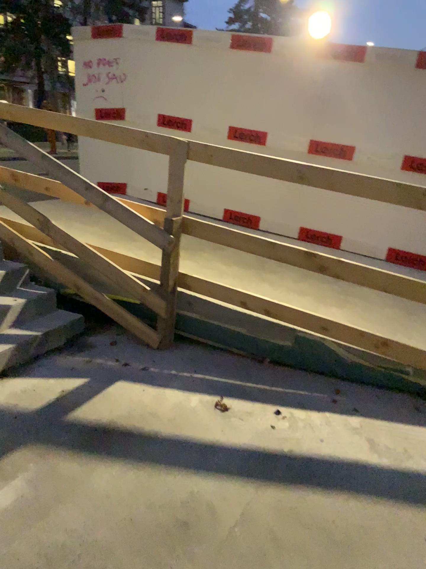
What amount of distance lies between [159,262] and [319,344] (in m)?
1.29

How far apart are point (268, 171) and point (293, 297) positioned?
113 cm

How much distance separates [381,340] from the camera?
2965mm

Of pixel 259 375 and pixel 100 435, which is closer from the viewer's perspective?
pixel 100 435

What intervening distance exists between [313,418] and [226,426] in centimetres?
50

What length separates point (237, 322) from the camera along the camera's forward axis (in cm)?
338

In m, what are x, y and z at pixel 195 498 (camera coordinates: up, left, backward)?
(-0.97, 0.07, -2.08)

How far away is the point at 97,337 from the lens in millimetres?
3746

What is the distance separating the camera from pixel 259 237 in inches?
125

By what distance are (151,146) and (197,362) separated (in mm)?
1542

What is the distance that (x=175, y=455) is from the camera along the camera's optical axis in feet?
7.75

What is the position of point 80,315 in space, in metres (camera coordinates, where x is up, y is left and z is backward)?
(-0.31, 1.12, -3.96)

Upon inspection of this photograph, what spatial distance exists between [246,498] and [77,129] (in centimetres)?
275

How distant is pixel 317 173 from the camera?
2.84 meters

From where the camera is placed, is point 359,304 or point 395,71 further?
point 395,71

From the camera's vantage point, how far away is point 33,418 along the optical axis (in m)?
2.66

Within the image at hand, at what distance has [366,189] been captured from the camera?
277cm

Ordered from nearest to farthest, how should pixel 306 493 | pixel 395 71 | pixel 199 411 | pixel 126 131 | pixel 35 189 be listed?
1. pixel 306 493
2. pixel 199 411
3. pixel 126 131
4. pixel 35 189
5. pixel 395 71

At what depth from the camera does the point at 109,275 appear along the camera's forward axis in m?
3.59

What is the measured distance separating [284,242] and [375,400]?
1.13 metres

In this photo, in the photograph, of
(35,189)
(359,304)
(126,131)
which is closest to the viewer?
(126,131)

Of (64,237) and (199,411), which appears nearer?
(199,411)

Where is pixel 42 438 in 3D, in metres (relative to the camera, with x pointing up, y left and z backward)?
(-0.84, 0.90, -2.48)
